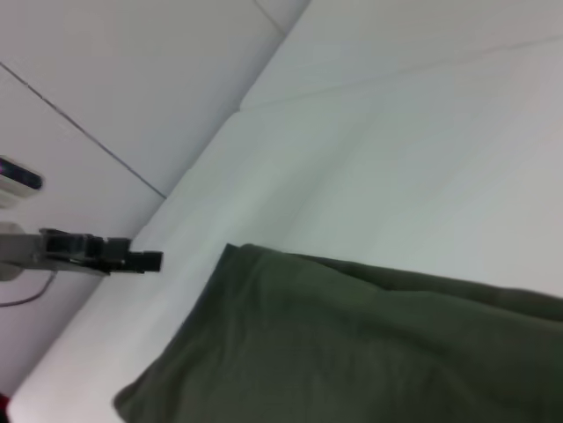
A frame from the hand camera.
Is the spot at pixel 66,55 or is the spot at pixel 142,389 the farther one from the camera?
=> spot at pixel 66,55
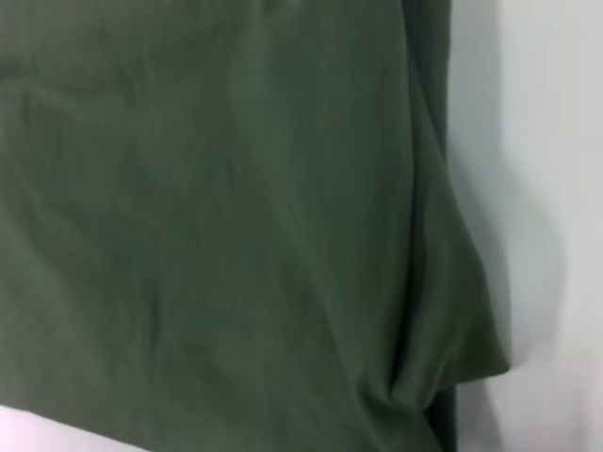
Is the spot at pixel 94,320 or is the spot at pixel 456,45 the farther one from the camera?
=> spot at pixel 94,320
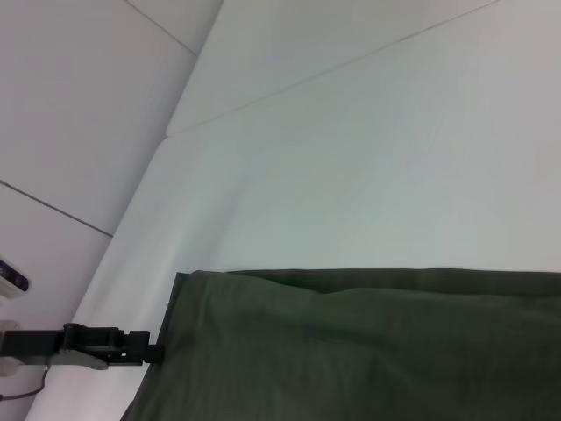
Is the spot at pixel 188,55 or is the spot at pixel 494,102 the farther one from the camera?
=> spot at pixel 188,55
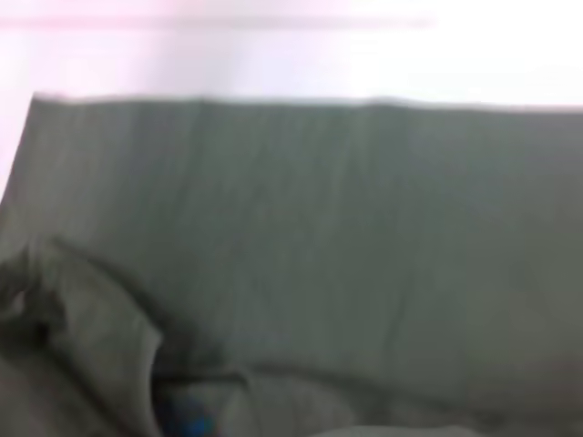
Is the spot at pixel 162,25 or is the spot at pixel 340,118 the farther one from the camera?
=> spot at pixel 162,25
